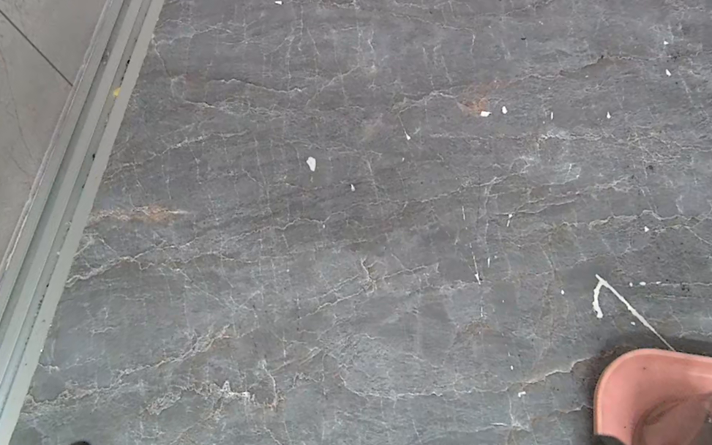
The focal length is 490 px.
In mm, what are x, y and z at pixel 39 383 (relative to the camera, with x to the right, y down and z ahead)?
(-202, 95, 313)

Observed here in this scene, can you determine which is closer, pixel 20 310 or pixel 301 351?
pixel 301 351

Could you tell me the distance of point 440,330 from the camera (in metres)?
0.315

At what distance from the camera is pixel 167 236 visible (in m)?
0.337

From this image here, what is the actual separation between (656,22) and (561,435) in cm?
29.0

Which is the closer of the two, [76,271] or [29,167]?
[76,271]

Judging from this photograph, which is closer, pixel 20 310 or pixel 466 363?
pixel 466 363

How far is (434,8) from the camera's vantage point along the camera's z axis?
0.382 meters

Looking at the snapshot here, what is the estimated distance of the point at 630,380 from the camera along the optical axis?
0.299 m

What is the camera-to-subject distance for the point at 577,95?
0.358 metres

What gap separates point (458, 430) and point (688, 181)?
21.9 centimetres

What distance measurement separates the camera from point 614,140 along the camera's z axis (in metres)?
0.348

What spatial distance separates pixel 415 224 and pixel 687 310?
17.5cm

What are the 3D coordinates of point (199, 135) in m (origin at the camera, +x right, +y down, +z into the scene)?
(-0.116, -0.061, 0.358)

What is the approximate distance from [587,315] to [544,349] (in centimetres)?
3.5

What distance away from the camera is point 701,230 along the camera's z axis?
32.9cm

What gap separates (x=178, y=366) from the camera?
31.3 centimetres

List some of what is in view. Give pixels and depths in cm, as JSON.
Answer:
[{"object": "salmon-pink tray", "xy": [629, 384], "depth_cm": 29.9}]
